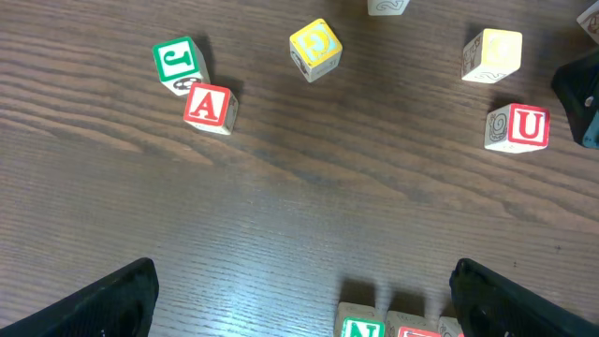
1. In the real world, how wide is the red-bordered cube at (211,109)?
3.7 cm
